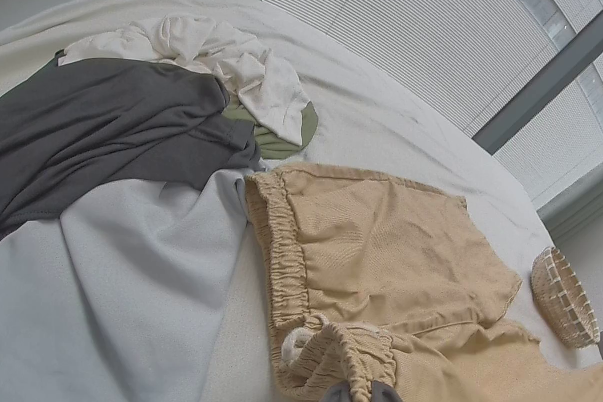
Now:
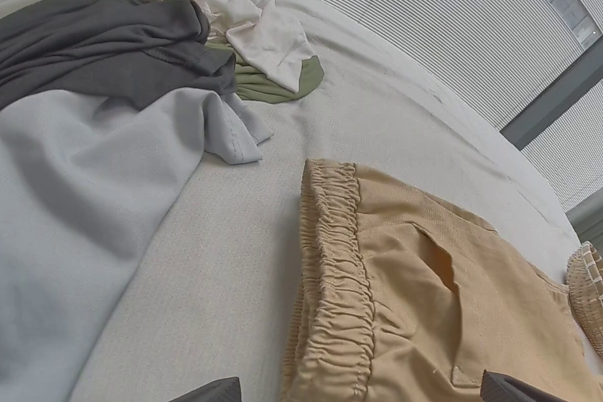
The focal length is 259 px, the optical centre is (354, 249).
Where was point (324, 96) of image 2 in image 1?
[320, 143]
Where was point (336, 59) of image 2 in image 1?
[325, 98]
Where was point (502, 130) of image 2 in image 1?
[476, 135]
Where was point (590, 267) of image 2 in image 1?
[550, 269]
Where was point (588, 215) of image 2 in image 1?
[559, 210]
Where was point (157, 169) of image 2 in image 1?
[221, 238]
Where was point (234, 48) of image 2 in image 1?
[248, 109]
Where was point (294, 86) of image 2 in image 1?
[299, 140]
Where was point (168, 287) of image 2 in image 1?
[246, 323]
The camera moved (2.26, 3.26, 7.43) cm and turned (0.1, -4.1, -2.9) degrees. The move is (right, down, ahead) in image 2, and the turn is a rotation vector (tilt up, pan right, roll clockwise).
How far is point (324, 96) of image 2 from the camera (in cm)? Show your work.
In image 1: (320, 143)
Lens distortion: too large to triangulate
Depth by eye ≈ 29.0 cm
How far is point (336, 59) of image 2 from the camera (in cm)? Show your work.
In image 1: (325, 98)
Lens distortion: too large to triangulate
Depth by eye ≈ 36.9 cm
